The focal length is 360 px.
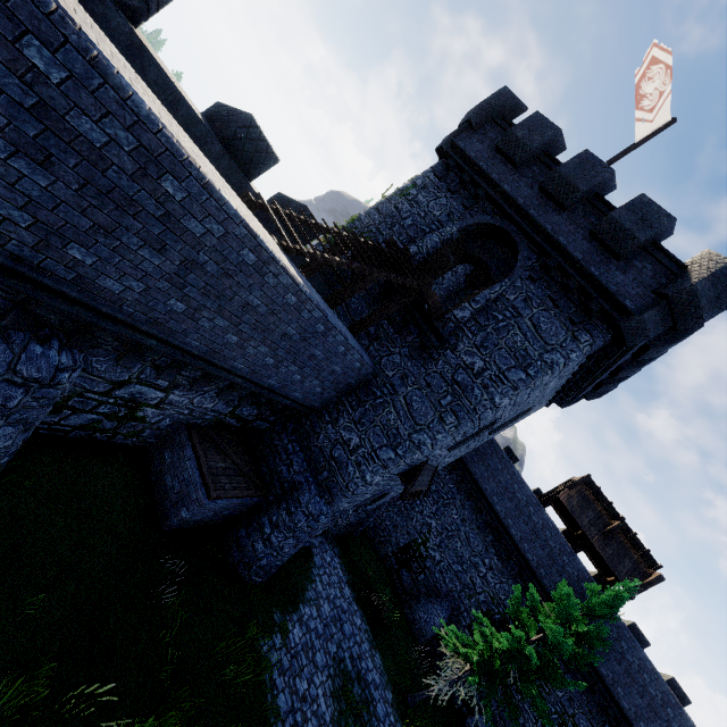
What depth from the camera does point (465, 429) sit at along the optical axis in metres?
12.5

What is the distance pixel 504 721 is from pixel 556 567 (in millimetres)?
8649

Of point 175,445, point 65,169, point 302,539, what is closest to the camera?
point 65,169

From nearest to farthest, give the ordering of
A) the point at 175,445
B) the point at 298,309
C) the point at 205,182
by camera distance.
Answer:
the point at 205,182, the point at 298,309, the point at 175,445

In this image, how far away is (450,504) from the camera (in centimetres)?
2403

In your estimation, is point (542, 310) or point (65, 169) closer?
point (65, 169)

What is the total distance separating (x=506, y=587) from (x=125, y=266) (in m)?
25.3

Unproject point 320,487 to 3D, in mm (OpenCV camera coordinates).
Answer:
(-1448, 4229, 12359)

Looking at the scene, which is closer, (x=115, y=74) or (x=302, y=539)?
(x=115, y=74)

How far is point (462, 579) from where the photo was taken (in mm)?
22547

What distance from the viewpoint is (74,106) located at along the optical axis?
357 centimetres

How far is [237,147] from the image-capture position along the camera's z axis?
8.73 metres

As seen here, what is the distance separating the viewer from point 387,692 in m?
14.6

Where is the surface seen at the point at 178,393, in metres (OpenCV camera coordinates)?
(-4.64, 0.76, 9.14)

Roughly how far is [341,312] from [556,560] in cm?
1928

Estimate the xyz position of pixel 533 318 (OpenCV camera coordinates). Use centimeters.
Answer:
(568, -150, 1216)

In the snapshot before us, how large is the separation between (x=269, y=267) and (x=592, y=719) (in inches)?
1083

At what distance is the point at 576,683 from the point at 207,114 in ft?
72.8

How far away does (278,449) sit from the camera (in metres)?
12.8

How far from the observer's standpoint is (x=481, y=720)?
58.0 feet

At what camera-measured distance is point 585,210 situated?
1229cm

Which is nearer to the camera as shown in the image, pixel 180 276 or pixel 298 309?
pixel 180 276

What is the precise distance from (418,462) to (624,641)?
55.4ft
